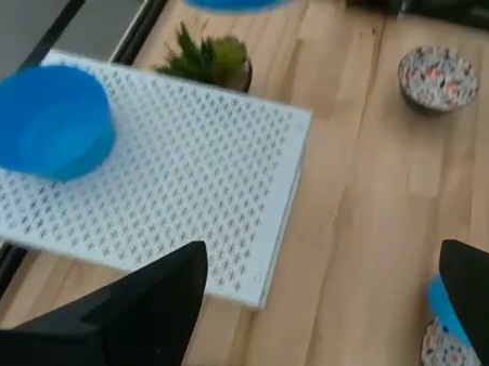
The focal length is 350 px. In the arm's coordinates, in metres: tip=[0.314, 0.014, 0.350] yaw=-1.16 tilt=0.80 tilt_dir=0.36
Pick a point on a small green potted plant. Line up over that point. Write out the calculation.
Small green potted plant: at (208, 59)
Going straight down, the gripper lands at: (290, 339)
Offset right in the picture ≈ -0.116 m
Offset up in the picture ≈ 0.336 m
Picture right, in the arm's axes = (cos(yaw), sin(yaw)) = (cos(-1.16), sin(-1.16)) = (0.399, -0.917)
Picture up, in the arm's axes = (-sin(yaw), cos(yaw)) = (0.917, 0.399)
Move = offset right × picture right + offset up × picture up = -0.116 × (0.399, -0.917) + 0.336 × (0.917, 0.399) = (0.262, 0.240) m
Target = tip + move = (0.314, 0.014) + (0.262, 0.240) = (0.576, 0.254) m
Length of the move = √(0.262² + 0.240²) = 0.355 m
Already lined up (within 0.02 m)? 0.355 ≥ 0.02, so no
